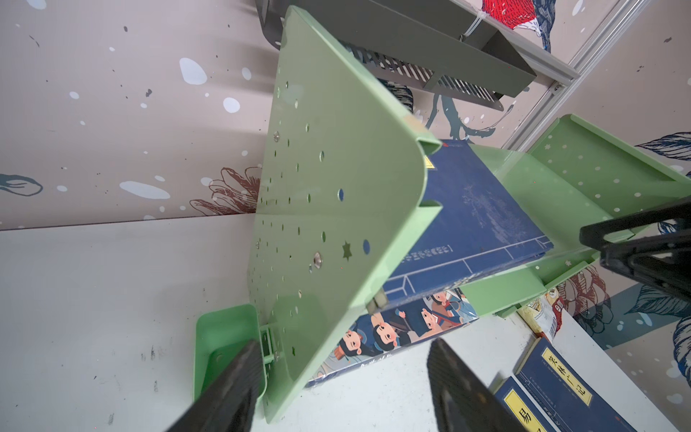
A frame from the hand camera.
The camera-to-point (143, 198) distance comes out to 41.0 centimeters.
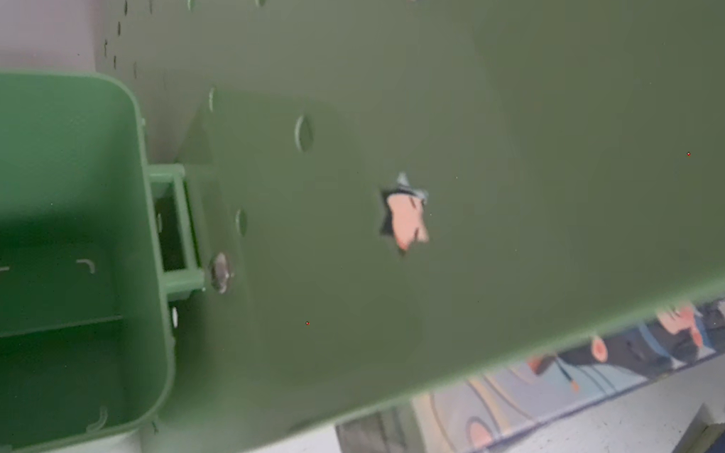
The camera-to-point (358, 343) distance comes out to 6.8 centimeters.
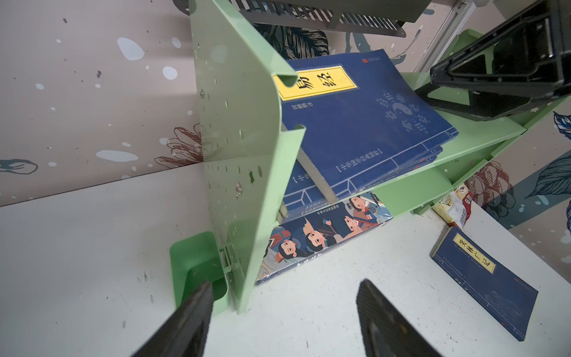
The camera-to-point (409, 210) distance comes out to 37.9 centimeters.
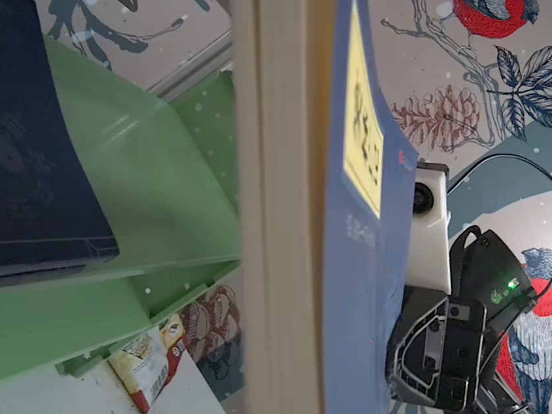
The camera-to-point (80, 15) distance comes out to 67.8 centimeters.
